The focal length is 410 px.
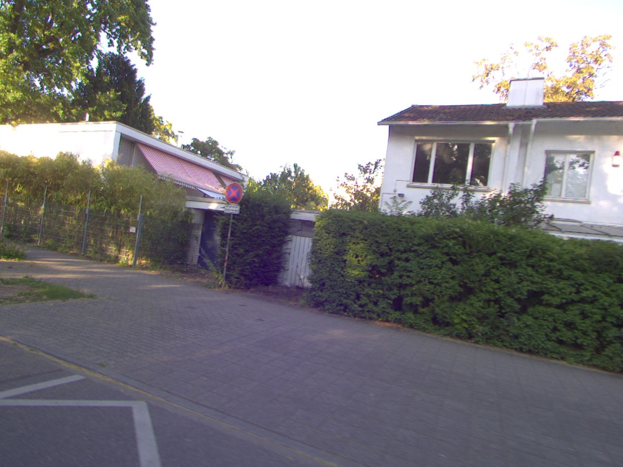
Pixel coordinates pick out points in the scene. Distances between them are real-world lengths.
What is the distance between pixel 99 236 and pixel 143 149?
28.8 ft

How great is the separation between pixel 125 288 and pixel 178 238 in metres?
5.80

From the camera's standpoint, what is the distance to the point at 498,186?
1284cm

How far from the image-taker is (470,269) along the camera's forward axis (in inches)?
340

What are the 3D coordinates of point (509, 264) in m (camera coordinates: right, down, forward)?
(4.15, 0.64, 8.78)

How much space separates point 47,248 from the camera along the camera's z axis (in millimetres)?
14619

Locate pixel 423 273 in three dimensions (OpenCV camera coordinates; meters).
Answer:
(2.40, 0.84, 8.91)

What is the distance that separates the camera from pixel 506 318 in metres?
9.26

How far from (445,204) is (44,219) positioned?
14.6m

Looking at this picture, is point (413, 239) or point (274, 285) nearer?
point (413, 239)

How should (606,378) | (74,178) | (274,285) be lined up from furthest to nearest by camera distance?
(74,178) → (274,285) → (606,378)

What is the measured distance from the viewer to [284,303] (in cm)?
1026

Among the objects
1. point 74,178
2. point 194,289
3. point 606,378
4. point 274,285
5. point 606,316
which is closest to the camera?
point 606,378

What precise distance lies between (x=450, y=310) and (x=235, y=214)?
19.9ft

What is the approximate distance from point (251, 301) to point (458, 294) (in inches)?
186

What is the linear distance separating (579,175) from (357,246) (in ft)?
27.2

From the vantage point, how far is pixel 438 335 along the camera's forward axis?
877 centimetres

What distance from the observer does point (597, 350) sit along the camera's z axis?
7985mm

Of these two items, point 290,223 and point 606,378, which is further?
point 290,223

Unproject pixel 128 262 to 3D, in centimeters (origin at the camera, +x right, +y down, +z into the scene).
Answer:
(-620, 93, 1336)

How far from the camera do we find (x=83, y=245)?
48.5 ft

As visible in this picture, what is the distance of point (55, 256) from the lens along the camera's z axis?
1301cm
